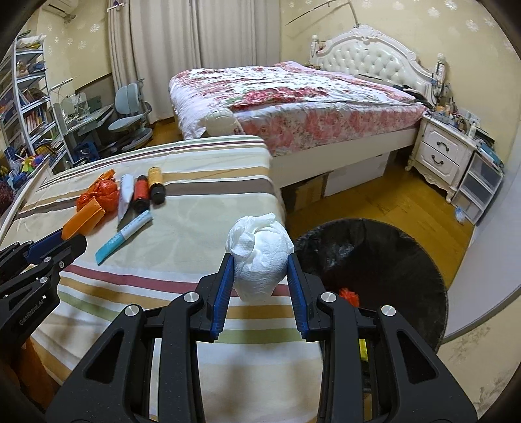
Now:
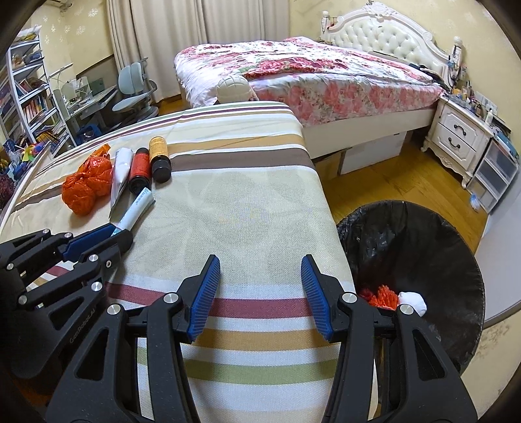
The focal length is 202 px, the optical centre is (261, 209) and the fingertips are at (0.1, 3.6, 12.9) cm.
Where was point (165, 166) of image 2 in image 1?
[161, 192]
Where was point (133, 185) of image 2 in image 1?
[136, 205]
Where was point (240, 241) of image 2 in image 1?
[214, 247]
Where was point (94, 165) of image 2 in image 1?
[104, 186]
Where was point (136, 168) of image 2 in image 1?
[138, 192]
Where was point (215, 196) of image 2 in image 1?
[197, 215]
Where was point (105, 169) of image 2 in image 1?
[113, 191]
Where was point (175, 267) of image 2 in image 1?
[167, 264]
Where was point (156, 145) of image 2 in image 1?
[154, 174]
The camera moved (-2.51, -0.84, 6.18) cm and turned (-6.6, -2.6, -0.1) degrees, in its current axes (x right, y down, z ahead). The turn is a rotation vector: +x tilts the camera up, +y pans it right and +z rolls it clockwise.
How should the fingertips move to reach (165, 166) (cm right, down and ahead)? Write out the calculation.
Same point in image 1: (161, 192)
Lens distortion: too large to triangulate
Depth by eye: about 18.2 cm
Right of the camera: about -9.6 cm
Down from the camera: about -4.3 cm
Offset = (right, down, depth) - fingertips = (-9.6, -4.3, 18.2) - (0.1, 3.6, 12.9) = (-9.7, -7.9, 5.3) cm
Between the fingers? no
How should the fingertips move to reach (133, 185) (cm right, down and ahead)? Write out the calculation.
Same point in image 1: (136, 205)
Lens distortion: too large to triangulate
Depth by eye: about 16.9 cm
Right of the camera: about -12.6 cm
Down from the camera: about -2.4 cm
Offset = (right, down, depth) - fingertips = (-12.6, -2.4, 16.9) - (0.1, 3.6, 12.9) = (-12.7, -6.0, 4.0) cm
Between the fingers? no
